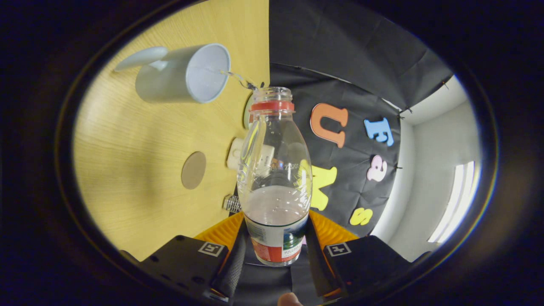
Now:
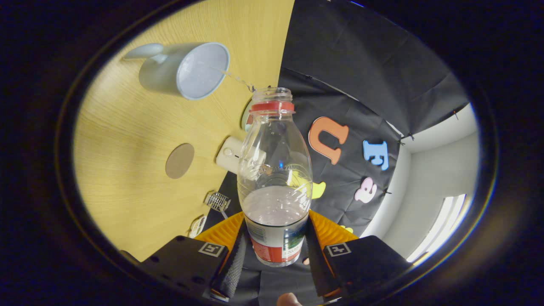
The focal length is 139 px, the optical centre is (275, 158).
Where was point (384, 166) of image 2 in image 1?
[389, 142]
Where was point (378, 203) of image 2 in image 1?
[391, 179]
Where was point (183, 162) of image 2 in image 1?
[197, 170]
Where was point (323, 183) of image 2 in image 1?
[334, 168]
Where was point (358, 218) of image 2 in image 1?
[374, 198]
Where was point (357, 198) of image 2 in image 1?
[369, 177]
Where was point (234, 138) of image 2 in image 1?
[240, 139]
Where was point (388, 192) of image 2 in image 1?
[399, 167]
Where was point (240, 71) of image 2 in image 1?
[233, 72]
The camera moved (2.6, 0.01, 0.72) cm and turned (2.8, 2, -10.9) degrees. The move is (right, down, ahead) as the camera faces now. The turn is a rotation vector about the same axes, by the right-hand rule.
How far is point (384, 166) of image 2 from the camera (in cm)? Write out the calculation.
Match in image 1: (389, 142)
Lens distortion: too large to triangulate
Depth ≈ 104.1 cm
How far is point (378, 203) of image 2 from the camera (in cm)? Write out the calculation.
Match in image 1: (391, 179)
Lens distortion: too large to triangulate
Depth ≈ 103.1 cm
